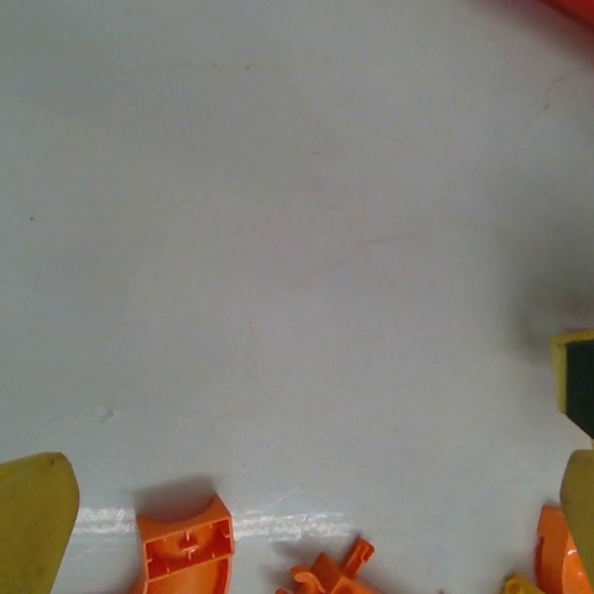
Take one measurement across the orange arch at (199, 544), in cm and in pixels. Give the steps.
Real span ~ 3.2 cm
Endpoints: (141, 544), (233, 544)
Span in pixels = 233 - 141 = 92 px
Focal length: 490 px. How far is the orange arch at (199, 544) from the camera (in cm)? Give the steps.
Distance = focal length * real span / span in pixels = 490 * 3.2 / 92 = 17.0 cm
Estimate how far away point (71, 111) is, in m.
0.165
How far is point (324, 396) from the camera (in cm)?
21.0
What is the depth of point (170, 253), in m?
0.181
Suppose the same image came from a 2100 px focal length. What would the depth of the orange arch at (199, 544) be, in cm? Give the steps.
Distance = focal length * real span / span in pixels = 2100 * 3.2 / 92 = 73.0 cm
